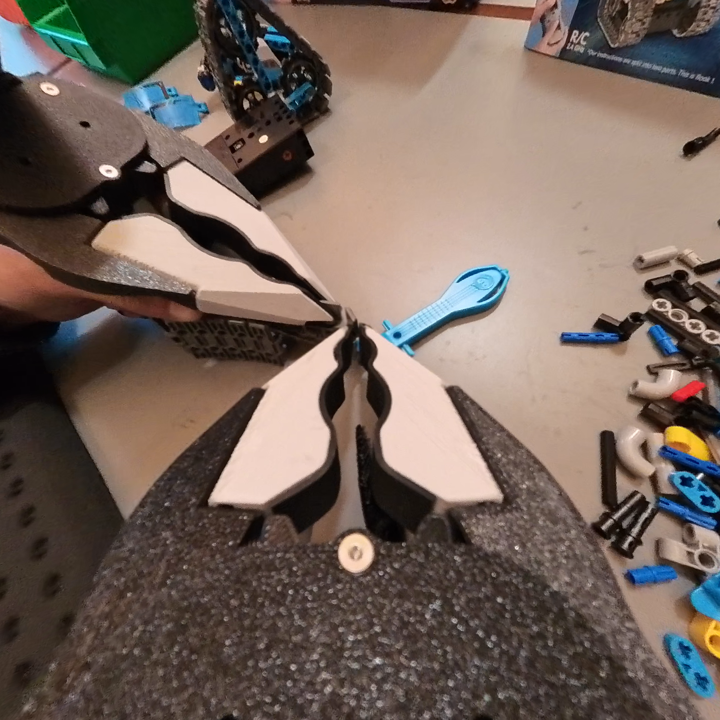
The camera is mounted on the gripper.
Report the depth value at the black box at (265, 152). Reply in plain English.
I'd estimate 23.0 centimetres.
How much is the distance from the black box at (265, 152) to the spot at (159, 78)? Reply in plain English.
That's roughly 33.3 centimetres.
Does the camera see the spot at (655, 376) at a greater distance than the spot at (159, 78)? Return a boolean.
false
